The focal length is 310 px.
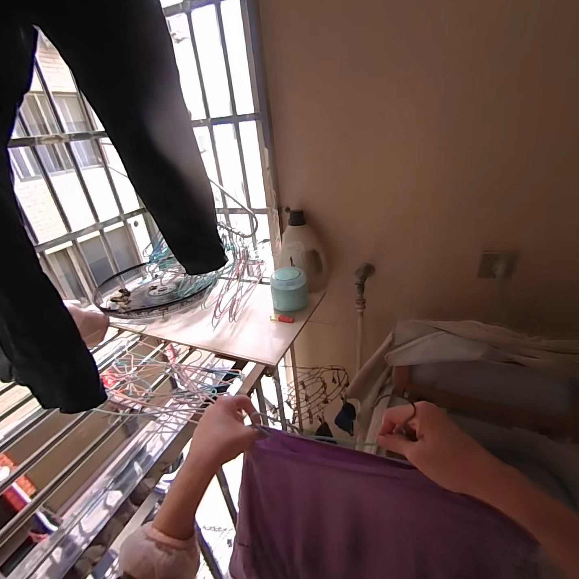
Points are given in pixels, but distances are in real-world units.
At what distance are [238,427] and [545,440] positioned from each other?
841 millimetres

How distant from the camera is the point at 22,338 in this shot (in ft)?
1.58

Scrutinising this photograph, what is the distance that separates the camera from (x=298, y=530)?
51.3 cm

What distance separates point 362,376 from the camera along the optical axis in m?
1.05

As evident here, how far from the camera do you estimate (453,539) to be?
434mm

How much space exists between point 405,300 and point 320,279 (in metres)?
0.36

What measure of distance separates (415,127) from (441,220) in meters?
0.33

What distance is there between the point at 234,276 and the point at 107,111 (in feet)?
2.03

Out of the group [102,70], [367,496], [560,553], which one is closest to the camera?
[560,553]

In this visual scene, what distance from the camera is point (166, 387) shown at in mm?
811

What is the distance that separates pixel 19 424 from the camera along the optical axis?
32.45 inches

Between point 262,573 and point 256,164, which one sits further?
point 256,164

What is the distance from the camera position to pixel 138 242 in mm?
1412

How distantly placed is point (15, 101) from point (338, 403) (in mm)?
1150

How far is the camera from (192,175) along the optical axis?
801 millimetres

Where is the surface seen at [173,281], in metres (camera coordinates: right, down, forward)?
(-0.426, -0.030, 1.141)

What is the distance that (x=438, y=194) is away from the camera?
107.8 cm

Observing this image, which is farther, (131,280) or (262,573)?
(131,280)

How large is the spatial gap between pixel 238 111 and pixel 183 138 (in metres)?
0.34

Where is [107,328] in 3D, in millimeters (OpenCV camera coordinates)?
(-636, 136, 1089)

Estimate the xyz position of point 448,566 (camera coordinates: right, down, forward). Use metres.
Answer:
(0.238, 0.415, 0.468)

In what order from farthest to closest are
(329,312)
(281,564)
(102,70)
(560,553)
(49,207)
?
(329,312)
(49,207)
(102,70)
(281,564)
(560,553)

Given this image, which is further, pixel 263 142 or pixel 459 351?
pixel 263 142
